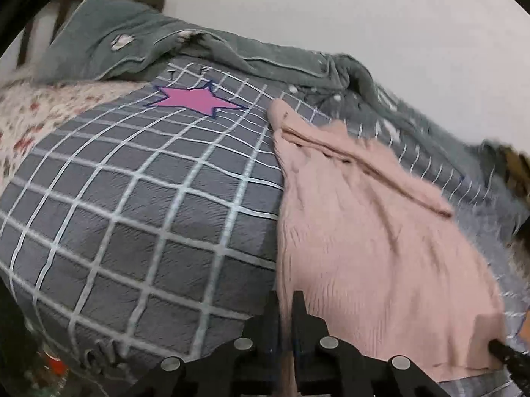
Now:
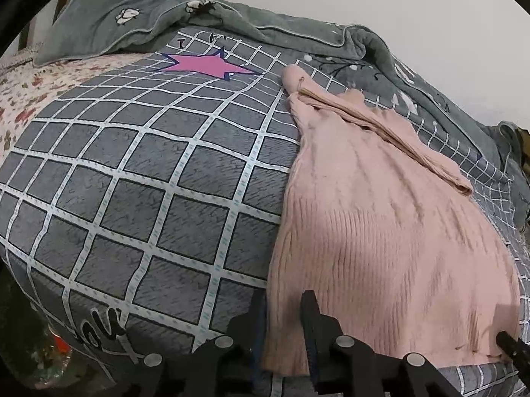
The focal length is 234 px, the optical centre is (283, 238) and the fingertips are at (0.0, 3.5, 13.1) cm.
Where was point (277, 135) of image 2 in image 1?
[260, 180]
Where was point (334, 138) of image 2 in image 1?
[316, 176]
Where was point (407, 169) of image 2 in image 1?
[387, 202]
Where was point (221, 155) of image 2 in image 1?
[208, 202]
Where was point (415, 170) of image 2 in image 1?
[395, 201]
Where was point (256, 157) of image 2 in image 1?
[240, 203]
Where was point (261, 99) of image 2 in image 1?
[246, 139]
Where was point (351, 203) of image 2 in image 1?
[333, 241]
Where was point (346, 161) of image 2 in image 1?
[328, 200]
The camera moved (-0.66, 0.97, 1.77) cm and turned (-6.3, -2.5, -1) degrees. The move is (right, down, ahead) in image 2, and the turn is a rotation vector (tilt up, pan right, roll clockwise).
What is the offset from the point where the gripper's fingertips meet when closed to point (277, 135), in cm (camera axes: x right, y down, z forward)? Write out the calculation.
Same point in image 1: (260, 180)
Lens distortion: too large to triangulate
Depth by eye ~ 17.9 cm
Right of the camera ~ -0.4 cm
Down from the camera ~ -8.5 cm
Offset = (right, down, depth) - fingertips = (-0.4, -8.5, 17.9) - (0.0, 3.5, 13.1) = (-0.4, -12.0, 4.8) cm
Would closing now pinch that exact spot? no
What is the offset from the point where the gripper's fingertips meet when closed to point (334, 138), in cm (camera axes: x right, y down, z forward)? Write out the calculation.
Same point in image 1: (316, 176)
Lens distortion: too large to triangulate
Depth by eye ~ 20.3 cm
Right of the camera ~ 4.8 cm
Down from the camera ~ -9.6 cm
Offset = (right, down, depth) - fingertips = (4.8, -9.6, 20.3) - (0.0, 3.5, 13.1) = (4.8, -13.1, 7.2) cm
Would closing now pinch that exact spot? no
